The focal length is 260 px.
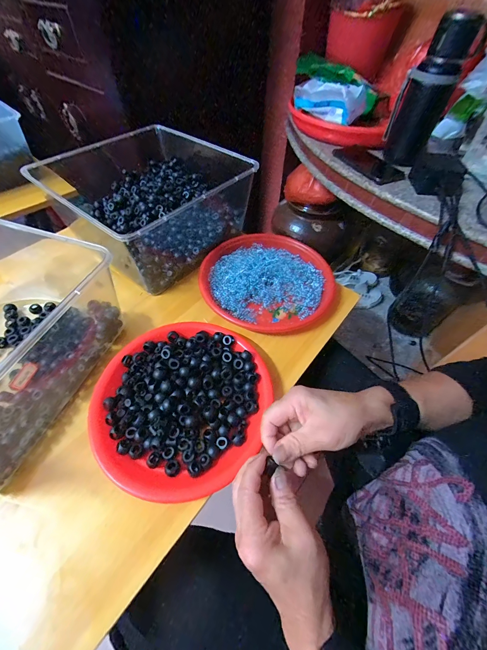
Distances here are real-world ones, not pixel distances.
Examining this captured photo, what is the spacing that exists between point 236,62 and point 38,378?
0.926 metres

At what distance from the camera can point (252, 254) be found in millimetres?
529

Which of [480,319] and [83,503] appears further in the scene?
[480,319]

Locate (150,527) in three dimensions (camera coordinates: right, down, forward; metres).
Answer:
(-0.103, 0.223, 0.290)

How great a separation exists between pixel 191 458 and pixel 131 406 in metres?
0.101

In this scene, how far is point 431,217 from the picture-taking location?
20.03 inches

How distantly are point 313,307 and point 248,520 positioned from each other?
335mm

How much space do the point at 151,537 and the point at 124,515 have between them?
4.0 cm

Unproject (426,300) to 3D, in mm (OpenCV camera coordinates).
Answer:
(596, -79, 861)

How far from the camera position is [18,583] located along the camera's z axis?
26.8 centimetres

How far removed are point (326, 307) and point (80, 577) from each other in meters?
0.470

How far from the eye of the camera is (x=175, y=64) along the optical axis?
81.6cm

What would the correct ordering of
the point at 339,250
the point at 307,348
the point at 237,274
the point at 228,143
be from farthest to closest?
the point at 339,250
the point at 228,143
the point at 237,274
the point at 307,348

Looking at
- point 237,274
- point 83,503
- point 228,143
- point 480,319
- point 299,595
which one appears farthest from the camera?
point 228,143

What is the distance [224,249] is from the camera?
532 mm

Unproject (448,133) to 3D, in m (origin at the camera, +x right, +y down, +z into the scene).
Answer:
(0.571, -0.535, 0.736)

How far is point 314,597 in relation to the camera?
0.199 m

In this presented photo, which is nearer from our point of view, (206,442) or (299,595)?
(299,595)

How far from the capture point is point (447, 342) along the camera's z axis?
87.3cm

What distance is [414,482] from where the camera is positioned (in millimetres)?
210

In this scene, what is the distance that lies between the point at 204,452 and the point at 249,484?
97mm

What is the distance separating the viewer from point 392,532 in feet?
0.666
